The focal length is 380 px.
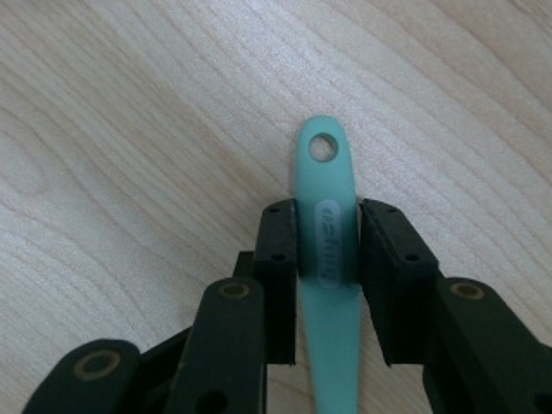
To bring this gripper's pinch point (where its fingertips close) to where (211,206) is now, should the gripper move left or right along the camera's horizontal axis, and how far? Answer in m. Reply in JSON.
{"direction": "left", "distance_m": 0.034}

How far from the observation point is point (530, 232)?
10.9 centimetres

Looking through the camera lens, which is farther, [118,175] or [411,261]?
[118,175]

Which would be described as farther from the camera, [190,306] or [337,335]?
[190,306]

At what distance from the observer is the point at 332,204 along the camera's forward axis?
0.287ft

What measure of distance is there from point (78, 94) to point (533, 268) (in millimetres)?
142

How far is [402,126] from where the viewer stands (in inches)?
4.15

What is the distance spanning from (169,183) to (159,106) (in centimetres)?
2.2

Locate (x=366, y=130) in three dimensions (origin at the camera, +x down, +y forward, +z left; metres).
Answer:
(-0.022, 0.106, -0.026)

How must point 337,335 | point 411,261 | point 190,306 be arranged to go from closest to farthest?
point 411,261 < point 337,335 < point 190,306

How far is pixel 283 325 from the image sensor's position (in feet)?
0.240

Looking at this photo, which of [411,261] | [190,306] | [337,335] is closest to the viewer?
[411,261]

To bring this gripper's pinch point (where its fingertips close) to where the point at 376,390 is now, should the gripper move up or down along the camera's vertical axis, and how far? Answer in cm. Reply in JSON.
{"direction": "down", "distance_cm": 5.1}

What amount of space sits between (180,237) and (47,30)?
0.215 feet

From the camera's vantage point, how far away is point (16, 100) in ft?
0.346

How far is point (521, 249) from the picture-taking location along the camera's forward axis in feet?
0.359

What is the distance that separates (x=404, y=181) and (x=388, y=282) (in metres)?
0.044

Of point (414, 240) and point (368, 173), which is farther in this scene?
point (368, 173)

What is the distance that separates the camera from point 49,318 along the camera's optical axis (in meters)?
0.113

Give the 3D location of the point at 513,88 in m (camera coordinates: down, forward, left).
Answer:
(-0.034, 0.104, -0.068)

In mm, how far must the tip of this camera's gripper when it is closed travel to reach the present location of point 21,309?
92

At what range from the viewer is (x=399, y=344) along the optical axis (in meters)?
0.074

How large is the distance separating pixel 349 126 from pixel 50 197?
0.283ft

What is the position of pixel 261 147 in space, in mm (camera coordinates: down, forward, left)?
(-17, 106, 4)

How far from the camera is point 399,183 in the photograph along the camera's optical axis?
0.352 feet

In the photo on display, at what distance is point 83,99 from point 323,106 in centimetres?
6.6

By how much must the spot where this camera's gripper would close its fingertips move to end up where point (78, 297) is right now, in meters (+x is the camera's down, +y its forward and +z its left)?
(0.020, 0.000, 0.073)
